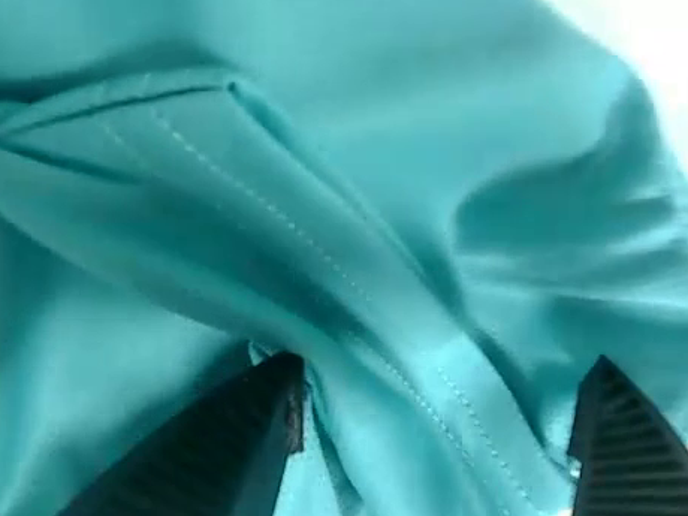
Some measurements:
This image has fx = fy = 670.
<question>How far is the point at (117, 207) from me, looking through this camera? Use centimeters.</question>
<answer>13 cm</answer>
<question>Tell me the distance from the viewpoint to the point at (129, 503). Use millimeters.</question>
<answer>89 mm</answer>
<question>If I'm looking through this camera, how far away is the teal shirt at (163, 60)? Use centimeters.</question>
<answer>12 cm</answer>
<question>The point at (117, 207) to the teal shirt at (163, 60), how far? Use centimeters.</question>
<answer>3 cm</answer>
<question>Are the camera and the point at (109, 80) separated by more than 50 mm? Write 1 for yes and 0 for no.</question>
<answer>1</answer>
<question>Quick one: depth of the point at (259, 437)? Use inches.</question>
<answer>4 in</answer>
